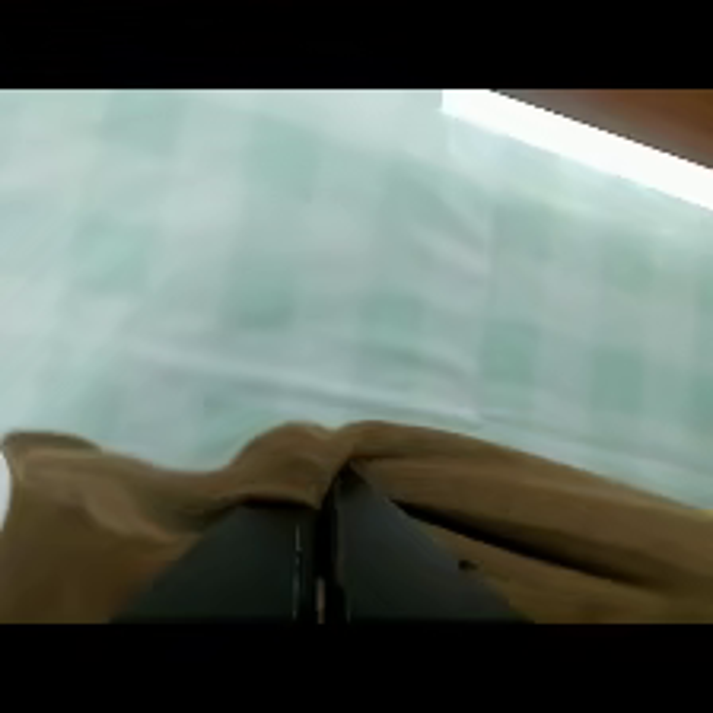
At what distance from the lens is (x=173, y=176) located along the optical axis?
0.39 metres

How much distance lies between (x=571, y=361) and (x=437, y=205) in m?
0.12

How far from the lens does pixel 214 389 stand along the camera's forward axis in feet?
1.25

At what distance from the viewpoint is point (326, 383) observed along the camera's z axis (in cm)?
40.2

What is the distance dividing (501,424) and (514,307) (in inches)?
2.72

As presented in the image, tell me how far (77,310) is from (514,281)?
24.2 centimetres

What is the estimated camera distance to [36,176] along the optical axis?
36.6 centimetres

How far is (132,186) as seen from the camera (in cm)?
38.0

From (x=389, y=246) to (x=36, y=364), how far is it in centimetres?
19.3

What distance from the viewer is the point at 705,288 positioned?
1.606 feet

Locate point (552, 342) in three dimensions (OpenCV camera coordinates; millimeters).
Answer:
(129, -16, 449)

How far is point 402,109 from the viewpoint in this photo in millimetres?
438

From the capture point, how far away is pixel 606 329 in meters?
0.46

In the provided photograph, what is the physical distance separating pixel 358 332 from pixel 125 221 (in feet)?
0.43

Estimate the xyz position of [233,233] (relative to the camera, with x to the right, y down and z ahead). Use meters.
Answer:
(-0.050, -0.069, 0.392)

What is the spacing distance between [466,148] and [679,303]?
16.9 cm

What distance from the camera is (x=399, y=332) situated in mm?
419

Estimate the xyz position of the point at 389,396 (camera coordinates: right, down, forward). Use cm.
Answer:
(3.1, 1.5, 41.3)
